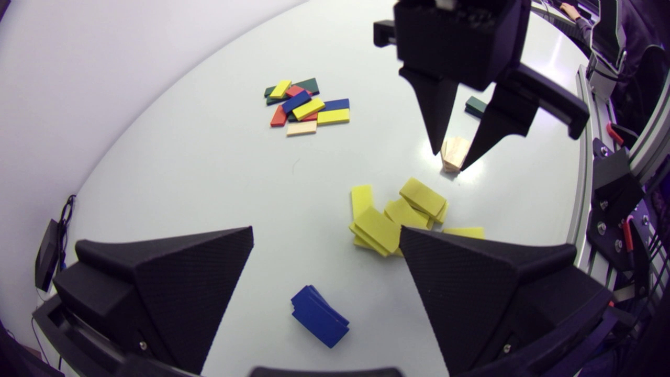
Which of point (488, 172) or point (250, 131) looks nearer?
point (488, 172)

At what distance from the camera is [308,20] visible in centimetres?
56.9

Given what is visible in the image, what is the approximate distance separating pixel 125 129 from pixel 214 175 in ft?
1.688

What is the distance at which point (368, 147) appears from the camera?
0.271 m

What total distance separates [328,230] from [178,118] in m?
0.413

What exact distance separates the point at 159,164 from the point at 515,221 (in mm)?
527

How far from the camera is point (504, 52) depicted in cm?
6.9

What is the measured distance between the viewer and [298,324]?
17.9cm

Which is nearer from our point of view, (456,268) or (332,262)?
(456,268)

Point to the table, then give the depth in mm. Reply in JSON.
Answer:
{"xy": [209, 172], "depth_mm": 310}

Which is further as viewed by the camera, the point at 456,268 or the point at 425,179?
the point at 425,179

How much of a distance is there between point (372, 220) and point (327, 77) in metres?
0.265

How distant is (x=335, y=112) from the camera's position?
0.309 m

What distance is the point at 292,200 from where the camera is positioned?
25.4cm

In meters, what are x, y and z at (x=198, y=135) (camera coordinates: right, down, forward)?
(-0.220, -0.062, 0.369)

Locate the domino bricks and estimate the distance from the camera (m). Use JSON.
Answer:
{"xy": [306, 107], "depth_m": 0.319}

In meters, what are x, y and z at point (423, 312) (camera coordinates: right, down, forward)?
(0.082, 0.118, 0.162)

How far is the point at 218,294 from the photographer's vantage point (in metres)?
0.072

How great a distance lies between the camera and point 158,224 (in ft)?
0.916
